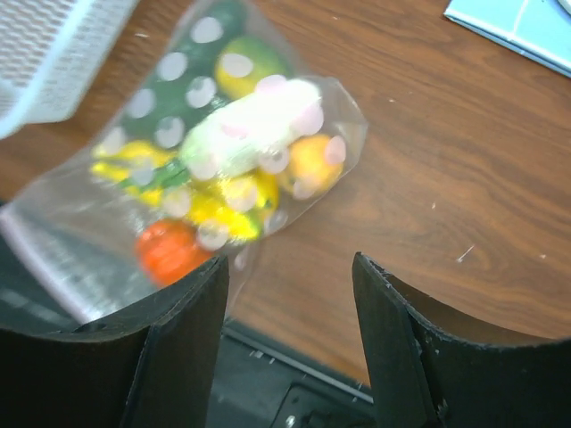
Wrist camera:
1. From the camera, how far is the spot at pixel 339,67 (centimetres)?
About 36.9 centimetres from the camera.
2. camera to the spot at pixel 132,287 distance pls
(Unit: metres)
It's 0.362 metres away.
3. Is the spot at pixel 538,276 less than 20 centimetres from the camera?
no
